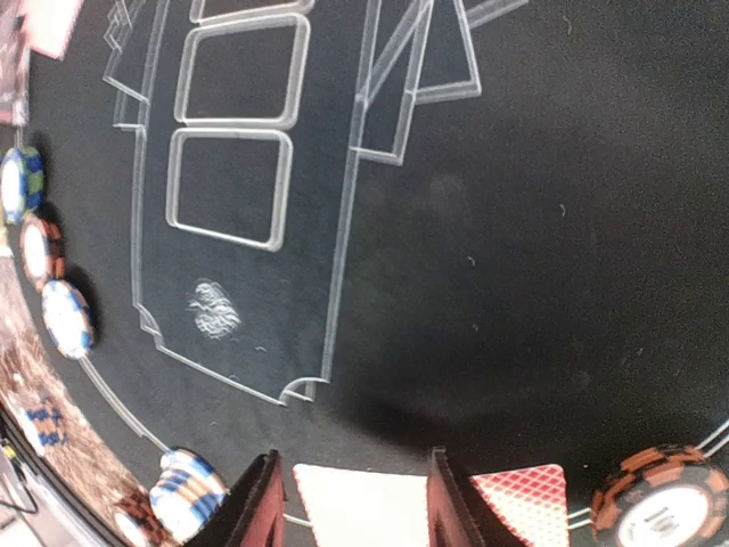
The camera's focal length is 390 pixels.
lens-to-spot at column 228, row 425 distance: 13.2cm
real distance the spot at column 330, row 268 to the spot at column 410, row 415: 4.6cm
depth at the spot at column 361, row 23: 8.7cm
